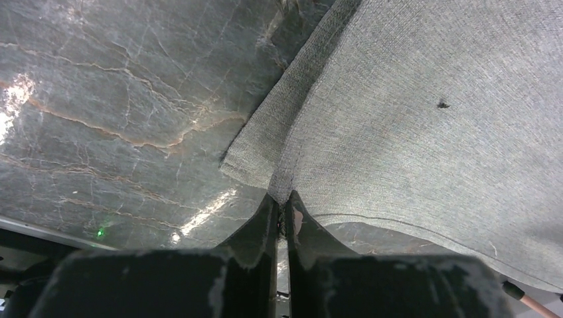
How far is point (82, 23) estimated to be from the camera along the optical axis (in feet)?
0.364

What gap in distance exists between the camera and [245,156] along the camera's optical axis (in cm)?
17.3

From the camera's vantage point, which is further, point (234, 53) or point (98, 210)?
point (98, 210)

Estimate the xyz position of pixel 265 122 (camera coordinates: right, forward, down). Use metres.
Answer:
(-0.011, 0.159, -0.020)

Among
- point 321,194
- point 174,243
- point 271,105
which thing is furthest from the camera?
point 174,243

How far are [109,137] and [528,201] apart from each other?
0.349 meters

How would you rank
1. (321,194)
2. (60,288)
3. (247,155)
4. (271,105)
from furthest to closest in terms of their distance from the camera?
(321,194) → (247,155) → (271,105) → (60,288)

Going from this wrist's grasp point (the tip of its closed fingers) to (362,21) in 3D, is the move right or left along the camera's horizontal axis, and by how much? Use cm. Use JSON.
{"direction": "right", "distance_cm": 3.7}

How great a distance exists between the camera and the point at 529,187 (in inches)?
9.99

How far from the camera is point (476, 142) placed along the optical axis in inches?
7.96

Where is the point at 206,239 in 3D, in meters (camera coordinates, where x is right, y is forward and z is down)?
(-0.062, 0.225, 0.063)

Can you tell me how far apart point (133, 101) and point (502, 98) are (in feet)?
0.697

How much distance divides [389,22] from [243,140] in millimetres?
95

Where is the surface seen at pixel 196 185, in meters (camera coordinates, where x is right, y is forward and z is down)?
(-0.057, 0.183, 0.016)

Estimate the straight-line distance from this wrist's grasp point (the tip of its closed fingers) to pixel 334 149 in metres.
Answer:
0.046

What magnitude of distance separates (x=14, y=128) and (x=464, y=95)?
0.239 metres

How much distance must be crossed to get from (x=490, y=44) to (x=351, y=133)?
0.279ft

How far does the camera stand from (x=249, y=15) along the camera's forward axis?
12.0 cm

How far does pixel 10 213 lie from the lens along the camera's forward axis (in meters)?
0.169

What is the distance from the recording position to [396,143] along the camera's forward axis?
0.186 m

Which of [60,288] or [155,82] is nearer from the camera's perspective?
[60,288]

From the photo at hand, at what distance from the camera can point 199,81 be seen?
136mm

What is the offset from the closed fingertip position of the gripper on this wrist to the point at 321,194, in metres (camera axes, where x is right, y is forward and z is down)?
(0.026, 0.046, 0.005)

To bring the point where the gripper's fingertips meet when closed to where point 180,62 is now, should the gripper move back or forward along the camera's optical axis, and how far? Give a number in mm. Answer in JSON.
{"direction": "back", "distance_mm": 21}

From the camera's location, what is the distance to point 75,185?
164 mm

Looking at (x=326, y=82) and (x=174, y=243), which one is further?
(x=174, y=243)

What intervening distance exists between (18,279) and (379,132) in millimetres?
263
